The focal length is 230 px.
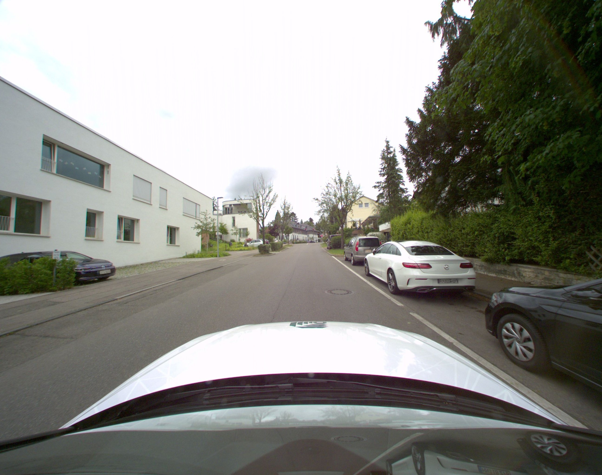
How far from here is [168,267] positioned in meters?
14.0

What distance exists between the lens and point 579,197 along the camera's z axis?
4.99 meters

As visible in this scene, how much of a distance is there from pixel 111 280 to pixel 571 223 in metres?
15.5

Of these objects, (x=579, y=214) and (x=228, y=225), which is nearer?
(x=579, y=214)

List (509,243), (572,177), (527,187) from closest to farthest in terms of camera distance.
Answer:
1. (572,177)
2. (527,187)
3. (509,243)

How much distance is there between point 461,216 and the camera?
8953 mm

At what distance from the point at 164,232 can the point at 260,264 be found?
12.4 meters

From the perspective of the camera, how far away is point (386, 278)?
6.58 m

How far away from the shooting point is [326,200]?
24007 mm

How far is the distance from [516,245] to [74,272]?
49.2 ft

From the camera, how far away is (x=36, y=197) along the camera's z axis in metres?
11.3

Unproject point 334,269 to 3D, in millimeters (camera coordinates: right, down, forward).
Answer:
(1438, 1626, 11072)

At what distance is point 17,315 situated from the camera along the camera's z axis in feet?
17.3

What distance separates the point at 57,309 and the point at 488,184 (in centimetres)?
1311

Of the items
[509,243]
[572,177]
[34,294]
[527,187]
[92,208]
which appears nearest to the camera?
[572,177]

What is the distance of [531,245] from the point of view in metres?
6.09

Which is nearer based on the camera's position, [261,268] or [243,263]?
[261,268]

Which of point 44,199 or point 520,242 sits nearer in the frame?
point 520,242

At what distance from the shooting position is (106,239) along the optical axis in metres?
15.1

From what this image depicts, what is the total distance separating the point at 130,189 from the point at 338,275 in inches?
690

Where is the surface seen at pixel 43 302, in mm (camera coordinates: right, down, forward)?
(-7452, 1872, 6421)

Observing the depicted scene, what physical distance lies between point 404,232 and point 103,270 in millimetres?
15373

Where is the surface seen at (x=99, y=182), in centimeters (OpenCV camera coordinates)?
(-1409, -364, 1546)
